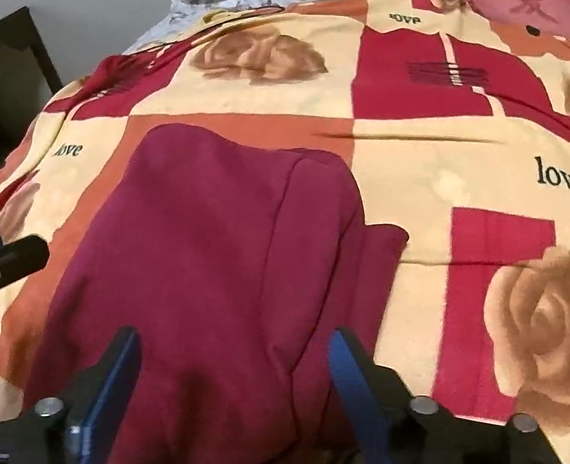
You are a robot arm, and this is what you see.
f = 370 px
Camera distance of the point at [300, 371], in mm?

164 millimetres

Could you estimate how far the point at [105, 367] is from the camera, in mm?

85 millimetres

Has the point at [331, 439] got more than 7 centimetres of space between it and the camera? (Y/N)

Y

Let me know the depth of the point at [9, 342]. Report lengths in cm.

23.6 centimetres

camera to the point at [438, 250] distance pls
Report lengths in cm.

23.8 centimetres

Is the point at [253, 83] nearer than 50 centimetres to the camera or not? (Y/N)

Y

